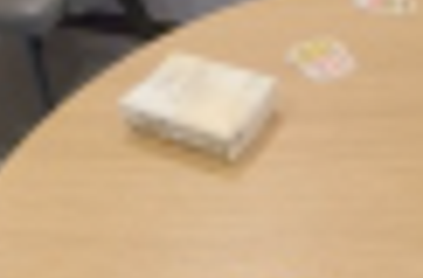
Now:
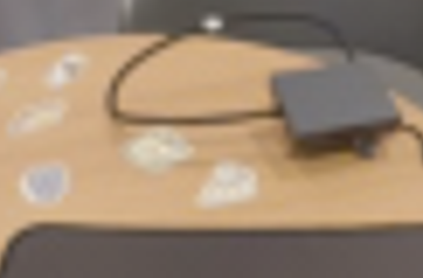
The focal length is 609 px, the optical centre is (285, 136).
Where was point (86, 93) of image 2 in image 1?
out of view
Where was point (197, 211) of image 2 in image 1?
out of view
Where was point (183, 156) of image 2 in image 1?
out of view
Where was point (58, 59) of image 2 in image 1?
out of view
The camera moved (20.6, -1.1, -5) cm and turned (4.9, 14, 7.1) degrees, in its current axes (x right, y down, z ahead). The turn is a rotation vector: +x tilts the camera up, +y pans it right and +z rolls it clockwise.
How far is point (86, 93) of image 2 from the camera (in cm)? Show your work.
Same point in image 1: out of view, so can't triangulate
Depth by eye: about 44.1 cm
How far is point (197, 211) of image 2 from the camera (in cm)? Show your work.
Same point in image 1: out of view, so can't triangulate
Depth by eye: about 33.9 cm
